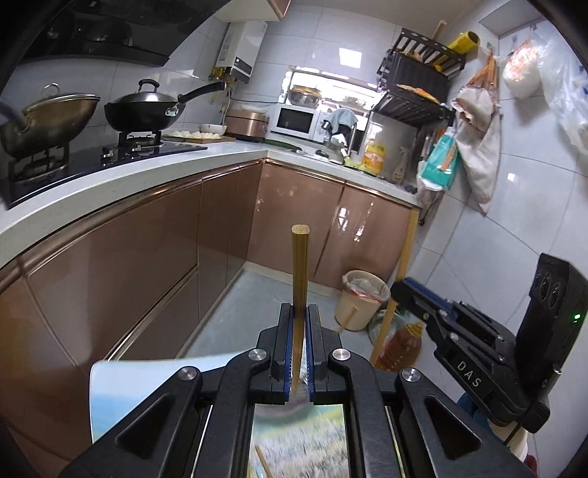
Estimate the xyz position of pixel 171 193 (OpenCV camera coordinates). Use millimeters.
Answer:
(-319, -144, 495)

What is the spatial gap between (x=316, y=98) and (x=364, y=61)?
503 mm

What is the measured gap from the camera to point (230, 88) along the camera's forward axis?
1.349 m

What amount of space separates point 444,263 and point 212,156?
1107 mm

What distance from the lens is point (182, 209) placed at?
568 millimetres

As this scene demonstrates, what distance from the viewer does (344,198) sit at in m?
1.158

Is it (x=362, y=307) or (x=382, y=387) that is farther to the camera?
(x=362, y=307)

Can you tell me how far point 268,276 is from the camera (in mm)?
1481

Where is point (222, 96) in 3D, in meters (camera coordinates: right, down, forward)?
(-0.553, -1.125, 1.305)

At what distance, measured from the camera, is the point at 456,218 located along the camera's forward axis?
2.967 ft

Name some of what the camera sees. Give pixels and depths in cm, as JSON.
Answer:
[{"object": "kitchen floor", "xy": [265, 294], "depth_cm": 134.5}]

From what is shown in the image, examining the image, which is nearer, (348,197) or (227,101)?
(348,197)

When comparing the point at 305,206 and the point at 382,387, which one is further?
the point at 305,206

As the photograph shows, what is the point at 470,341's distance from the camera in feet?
0.350

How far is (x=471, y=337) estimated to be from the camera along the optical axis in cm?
11.0

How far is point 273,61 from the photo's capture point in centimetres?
128.7

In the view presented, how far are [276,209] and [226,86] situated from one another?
1.044 meters

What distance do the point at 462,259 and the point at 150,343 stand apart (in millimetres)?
1239
